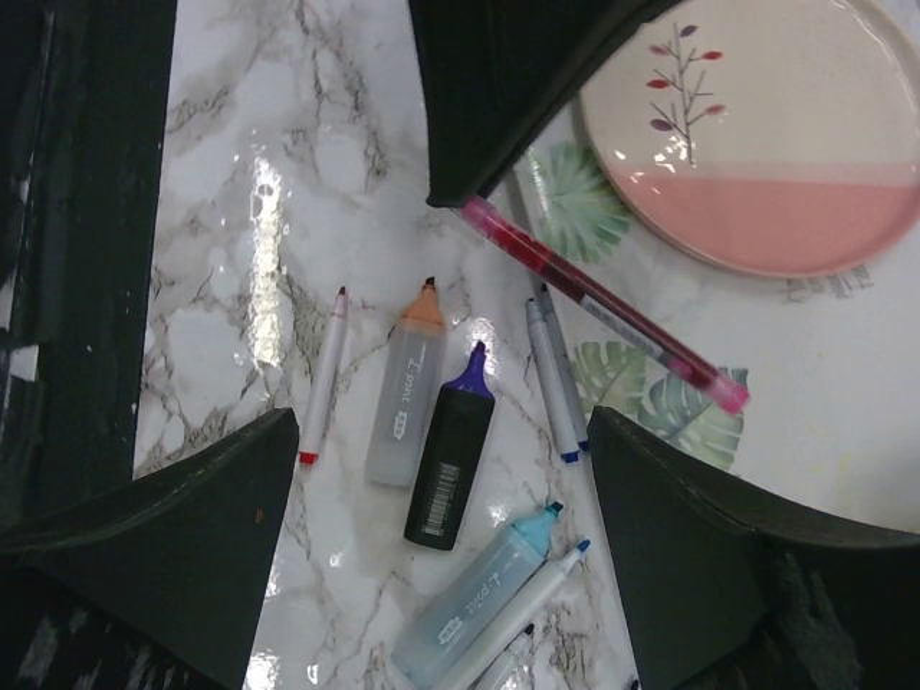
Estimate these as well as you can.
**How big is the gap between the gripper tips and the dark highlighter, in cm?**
11.7 cm

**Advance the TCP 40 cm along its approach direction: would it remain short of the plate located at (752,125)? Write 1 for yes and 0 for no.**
0

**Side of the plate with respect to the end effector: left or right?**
right

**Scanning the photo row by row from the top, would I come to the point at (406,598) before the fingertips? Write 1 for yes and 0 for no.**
0

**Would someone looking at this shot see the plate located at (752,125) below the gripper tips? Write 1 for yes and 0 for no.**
0

